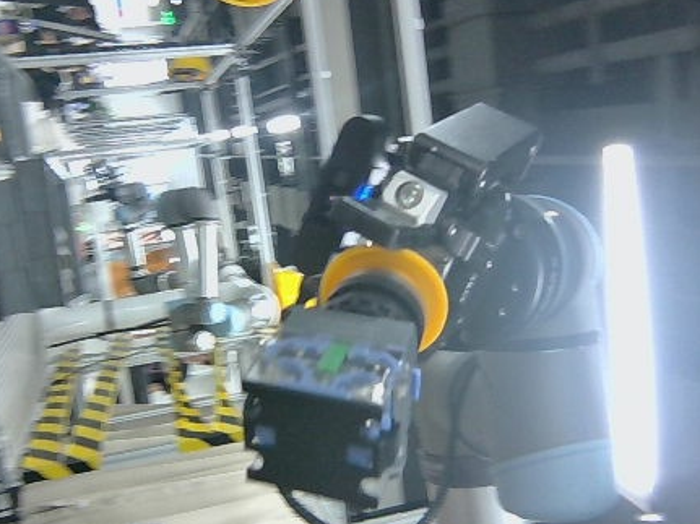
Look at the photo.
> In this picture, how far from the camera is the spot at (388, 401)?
232 mm
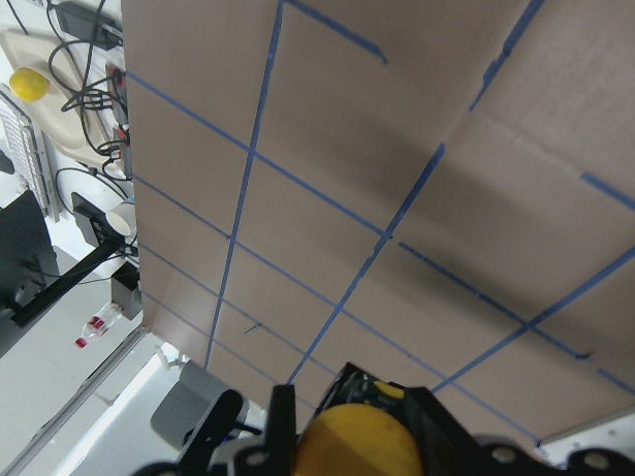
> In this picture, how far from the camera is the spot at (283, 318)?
1026 mm
